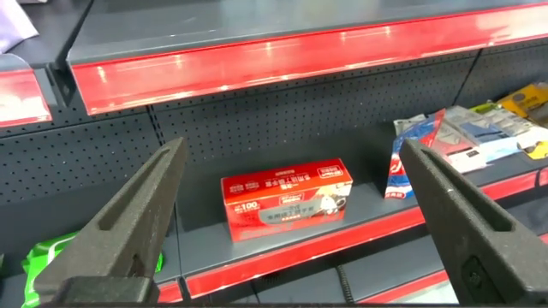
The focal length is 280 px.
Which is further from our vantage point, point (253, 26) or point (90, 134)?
point (90, 134)

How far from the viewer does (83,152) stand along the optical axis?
0.638 metres

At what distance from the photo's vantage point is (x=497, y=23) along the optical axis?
1.045 feet

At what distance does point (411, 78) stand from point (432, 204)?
2.585ft

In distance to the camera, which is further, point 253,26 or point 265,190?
point 265,190

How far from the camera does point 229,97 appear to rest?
66.0cm

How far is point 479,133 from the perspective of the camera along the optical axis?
2.356 feet

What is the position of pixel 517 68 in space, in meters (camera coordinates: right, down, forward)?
(0.776, -0.281, 0.864)

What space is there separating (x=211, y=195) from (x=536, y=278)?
0.641 m

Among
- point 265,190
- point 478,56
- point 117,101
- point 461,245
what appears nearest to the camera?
point 461,245

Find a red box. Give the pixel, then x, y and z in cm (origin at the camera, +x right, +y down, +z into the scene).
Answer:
[287, 197], at (2.9, 7.1, 50.6)

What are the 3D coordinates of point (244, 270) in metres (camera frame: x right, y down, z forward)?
(-0.054, 0.225, 0.554)

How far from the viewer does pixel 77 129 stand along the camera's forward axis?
0.602m

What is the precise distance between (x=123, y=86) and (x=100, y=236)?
0.196m

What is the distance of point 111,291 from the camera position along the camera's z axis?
0.062 meters

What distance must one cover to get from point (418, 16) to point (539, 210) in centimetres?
118.7

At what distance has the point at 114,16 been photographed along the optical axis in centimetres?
31.0

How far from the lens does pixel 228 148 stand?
763mm
